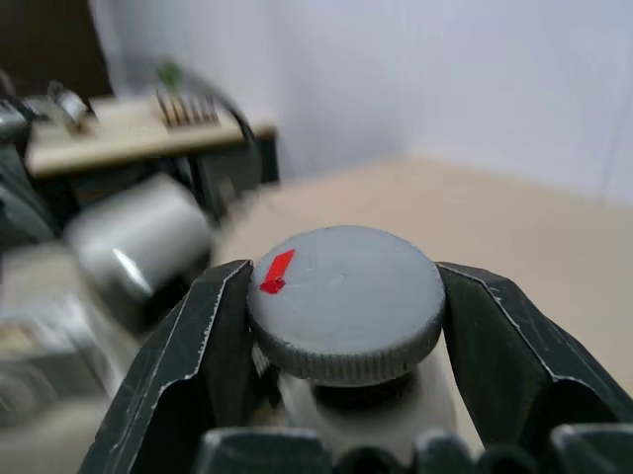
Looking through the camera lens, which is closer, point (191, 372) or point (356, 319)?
point (191, 372)

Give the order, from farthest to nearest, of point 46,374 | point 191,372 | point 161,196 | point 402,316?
point 46,374 > point 161,196 > point 402,316 > point 191,372

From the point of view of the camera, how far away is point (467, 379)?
8.0 cm

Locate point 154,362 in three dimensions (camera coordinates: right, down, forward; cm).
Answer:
(-2.5, 2.1, 6.3)

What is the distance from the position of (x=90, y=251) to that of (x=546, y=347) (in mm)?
128

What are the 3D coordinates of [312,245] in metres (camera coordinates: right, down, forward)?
(0.000, 0.003, 0.104)

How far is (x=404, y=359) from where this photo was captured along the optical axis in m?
0.08

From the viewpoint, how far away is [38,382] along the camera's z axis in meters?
0.19

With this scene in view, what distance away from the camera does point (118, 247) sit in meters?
0.13

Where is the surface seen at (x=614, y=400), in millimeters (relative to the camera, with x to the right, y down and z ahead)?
(45, 25, 58)

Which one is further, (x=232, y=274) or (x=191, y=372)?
(x=232, y=274)

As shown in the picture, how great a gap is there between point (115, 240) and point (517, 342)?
118 millimetres

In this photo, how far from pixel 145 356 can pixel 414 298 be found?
2.15 inches

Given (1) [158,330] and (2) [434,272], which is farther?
(2) [434,272]

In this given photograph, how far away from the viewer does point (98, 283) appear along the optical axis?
12.9cm

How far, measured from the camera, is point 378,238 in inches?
4.12

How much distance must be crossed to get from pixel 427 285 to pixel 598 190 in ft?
2.15

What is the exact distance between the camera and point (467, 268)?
9.1 centimetres

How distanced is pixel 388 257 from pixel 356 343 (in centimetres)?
2.9

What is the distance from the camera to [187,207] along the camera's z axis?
137mm

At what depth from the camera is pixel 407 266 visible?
9.5 cm

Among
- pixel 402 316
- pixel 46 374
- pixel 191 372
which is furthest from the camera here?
pixel 46 374
